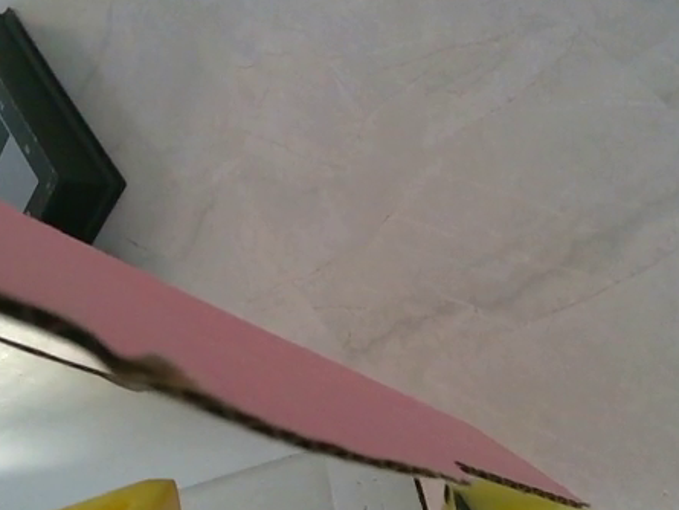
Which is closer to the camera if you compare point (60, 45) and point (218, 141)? Point (218, 141), I think.
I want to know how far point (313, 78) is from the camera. Its depth is about 27.3 centimetres.
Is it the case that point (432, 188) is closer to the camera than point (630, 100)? Nope.
